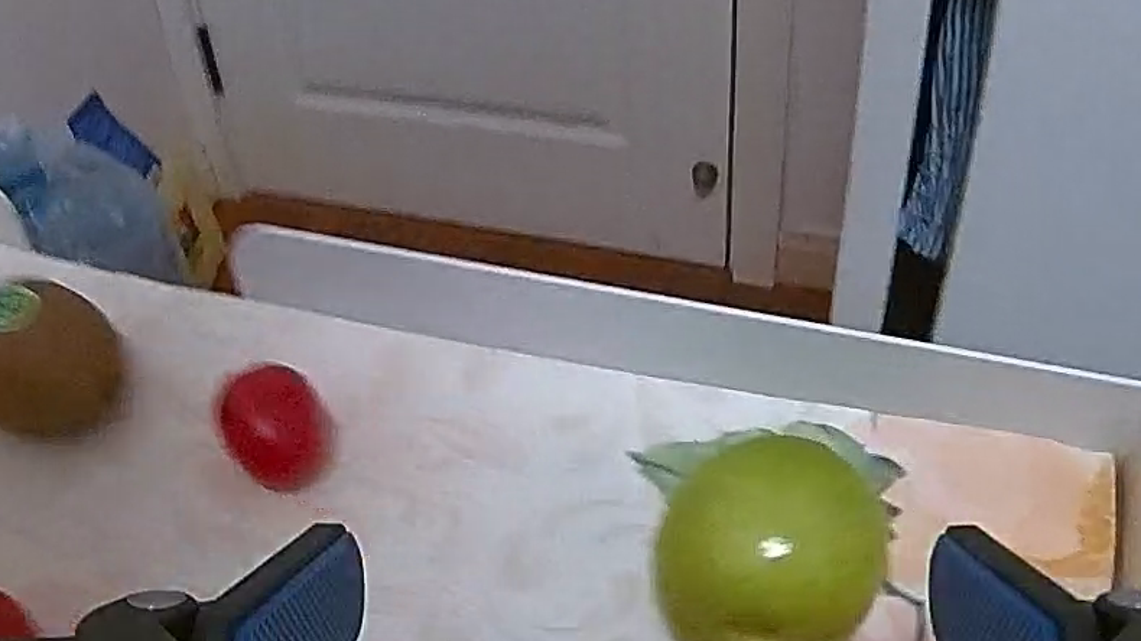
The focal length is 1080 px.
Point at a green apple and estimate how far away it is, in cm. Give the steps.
Pixel: (771, 543)
Endpoints: (655, 539), (885, 562)
Apparent size = sqrt((885 - 655)^2 + (562 - 539)^2) = 231 px
Actual size ≈ 4.8 cm
Depth = focal length * actual size / apparent size = 1080 * 4.8 / 231 = 22.4 cm
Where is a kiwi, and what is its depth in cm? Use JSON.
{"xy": [33, 354], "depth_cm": 27.3}
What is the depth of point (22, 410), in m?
0.274
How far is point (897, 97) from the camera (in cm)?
29.8
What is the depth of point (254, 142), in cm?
149.7
